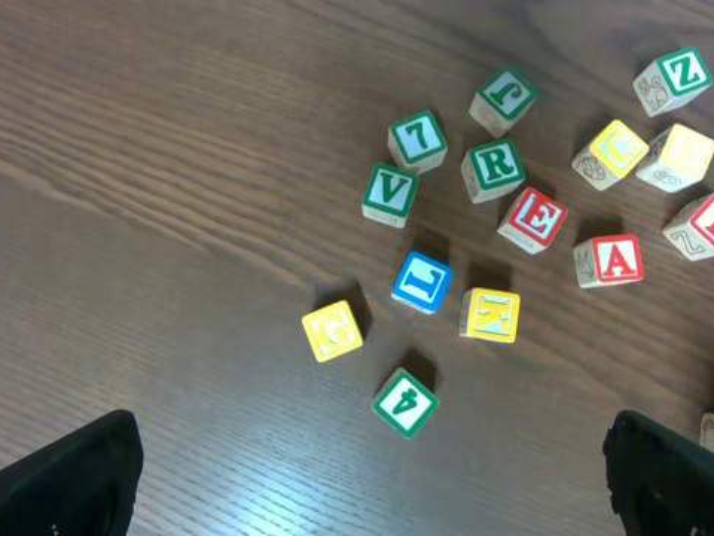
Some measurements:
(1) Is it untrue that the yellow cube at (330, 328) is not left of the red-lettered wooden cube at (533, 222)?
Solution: yes
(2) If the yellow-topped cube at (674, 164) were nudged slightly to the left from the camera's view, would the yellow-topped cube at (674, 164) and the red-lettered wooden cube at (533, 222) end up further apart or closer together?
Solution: closer together
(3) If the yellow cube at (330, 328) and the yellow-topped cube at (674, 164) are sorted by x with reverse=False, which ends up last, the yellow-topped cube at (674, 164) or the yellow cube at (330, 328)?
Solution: the yellow-topped cube
